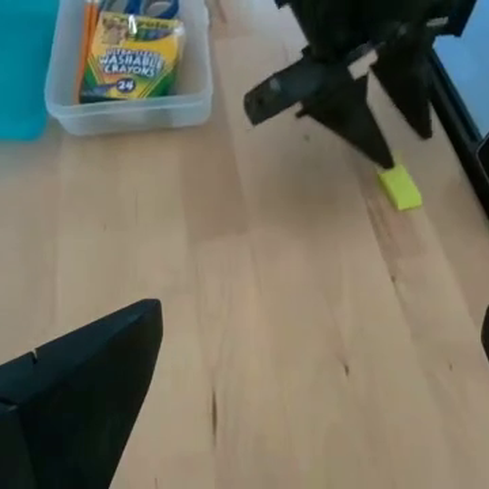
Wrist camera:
> In the approach direction, what's the distance between the fingertips and the yellow-green crayon box at pixel (136, 49)? [metres] Leave out the unit.
0.308
> is the yellow-green crayon box at pixel (136, 49) on the gripper's right side
No
